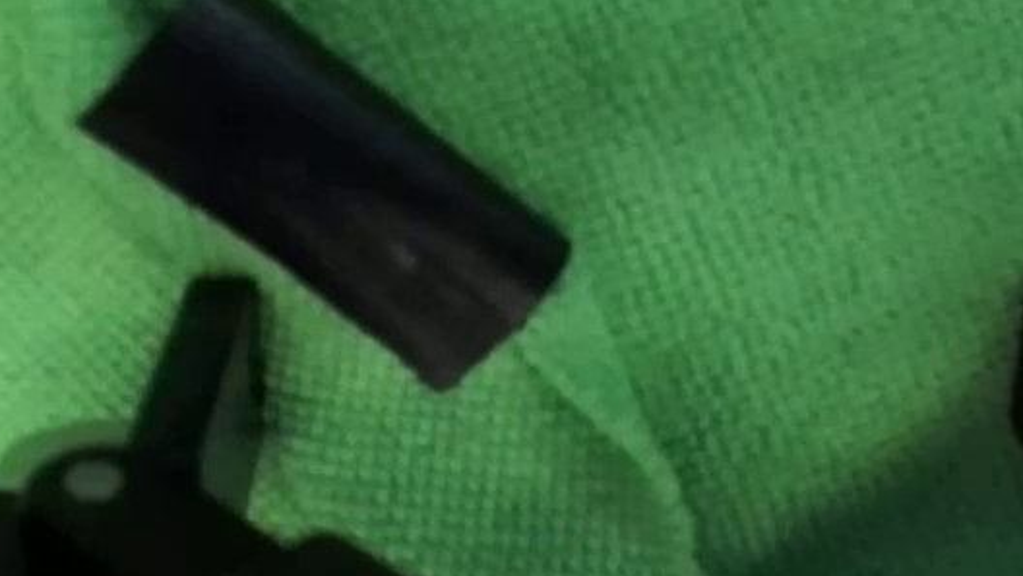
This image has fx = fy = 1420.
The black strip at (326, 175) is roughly 20 millimeters across.
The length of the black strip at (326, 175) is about 48 millimeters.
